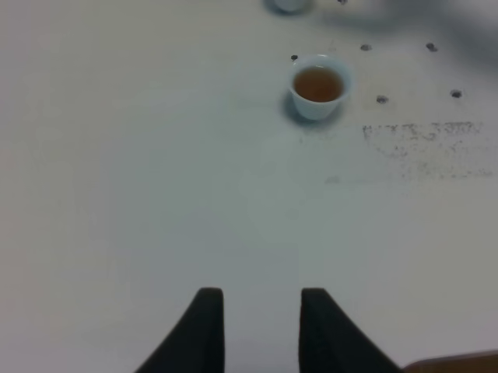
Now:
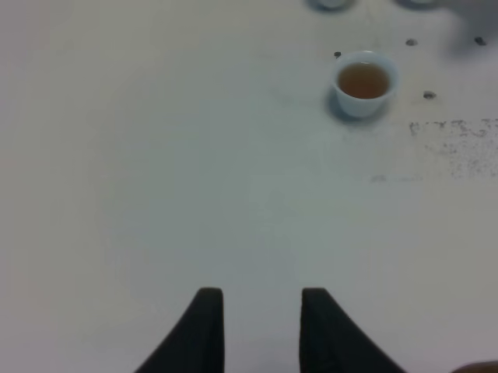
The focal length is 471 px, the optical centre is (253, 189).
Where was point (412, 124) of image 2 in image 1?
[365, 127]
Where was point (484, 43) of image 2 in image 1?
[435, 49]
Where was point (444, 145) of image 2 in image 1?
[396, 148]
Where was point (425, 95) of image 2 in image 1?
[378, 100]
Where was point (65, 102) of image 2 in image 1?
[14, 101]
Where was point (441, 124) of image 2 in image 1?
[393, 128]
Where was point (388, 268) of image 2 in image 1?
[342, 269]
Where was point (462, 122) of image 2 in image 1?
[413, 126]
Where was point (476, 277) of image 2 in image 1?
[425, 276]
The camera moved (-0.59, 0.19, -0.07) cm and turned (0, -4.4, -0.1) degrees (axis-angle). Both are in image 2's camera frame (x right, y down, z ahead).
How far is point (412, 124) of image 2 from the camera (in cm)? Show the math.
In image 1: (365, 127)
Lens distortion: small
With the camera's turn undone = (365, 127) rotated by (0, 4.4, 0.1) degrees = (404, 126)
Disparity in x = 404 - 412 = -8 px, too small to triangulate
Depth by eye ≈ 41.7 cm
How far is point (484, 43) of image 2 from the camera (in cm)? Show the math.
In image 1: (435, 49)
Lens distortion: small
With the camera's turn undone = (435, 49) rotated by (0, 4.4, 0.1) degrees = (478, 45)
Disparity in x = 478 - 484 = -6 px, too small to triangulate
Depth by eye ≈ 46.5 cm
